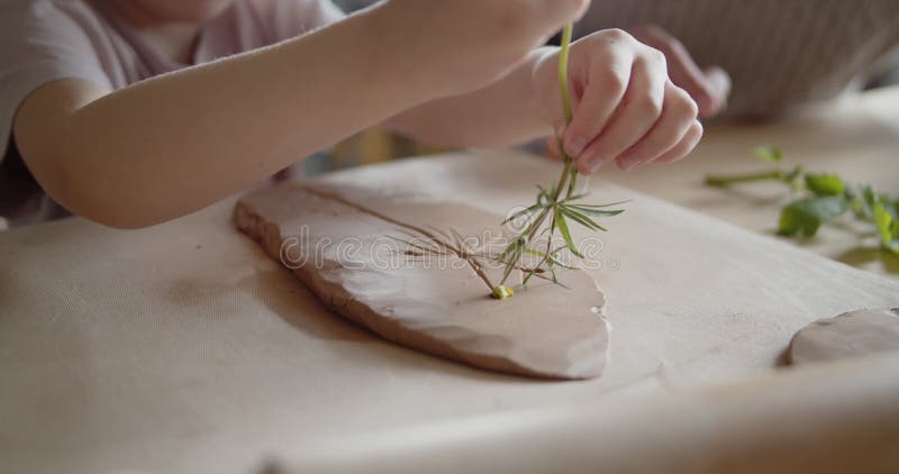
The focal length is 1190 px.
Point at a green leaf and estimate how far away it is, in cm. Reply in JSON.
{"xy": [810, 215], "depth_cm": 71.5}
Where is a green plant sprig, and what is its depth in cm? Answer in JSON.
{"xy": [553, 208], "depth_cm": 60.4}
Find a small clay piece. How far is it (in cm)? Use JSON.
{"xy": [429, 277], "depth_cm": 61.1}
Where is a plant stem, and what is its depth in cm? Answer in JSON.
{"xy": [566, 158], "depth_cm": 60.0}
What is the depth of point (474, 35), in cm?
58.8
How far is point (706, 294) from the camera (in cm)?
61.8
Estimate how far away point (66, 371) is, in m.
0.550
